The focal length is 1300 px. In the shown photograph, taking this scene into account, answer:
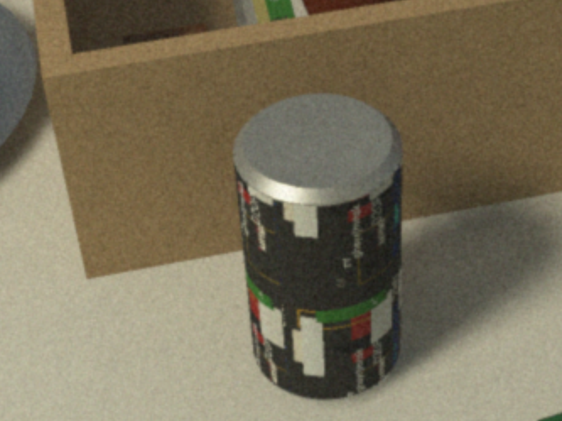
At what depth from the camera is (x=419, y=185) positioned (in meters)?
0.63

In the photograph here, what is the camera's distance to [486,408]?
0.56m

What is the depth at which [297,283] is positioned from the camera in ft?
1.68

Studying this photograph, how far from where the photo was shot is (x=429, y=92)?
59.5 cm

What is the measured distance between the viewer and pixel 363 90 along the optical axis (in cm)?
58.6

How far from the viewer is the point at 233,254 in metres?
0.63

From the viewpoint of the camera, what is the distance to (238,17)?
2.320 feet
